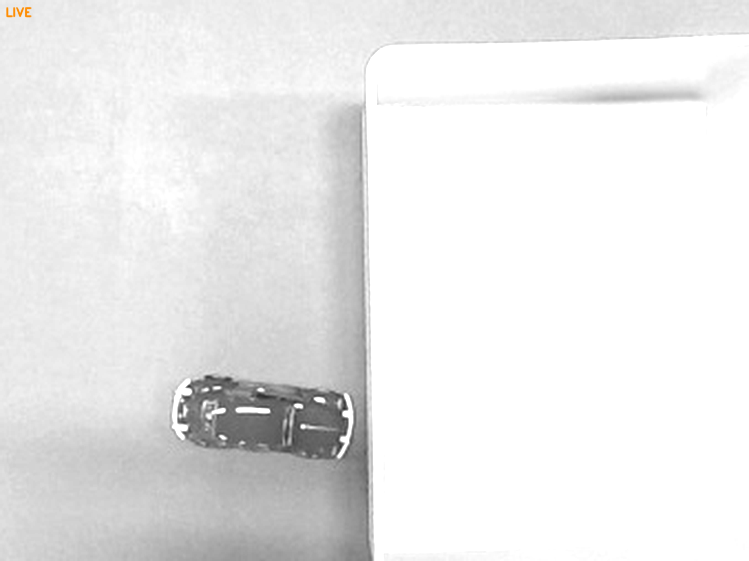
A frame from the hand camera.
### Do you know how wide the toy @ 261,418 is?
It's about 42 mm across.

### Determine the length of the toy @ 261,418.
Roughly 118 mm at its longest.

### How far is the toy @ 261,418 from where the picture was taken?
It's 531 mm away.

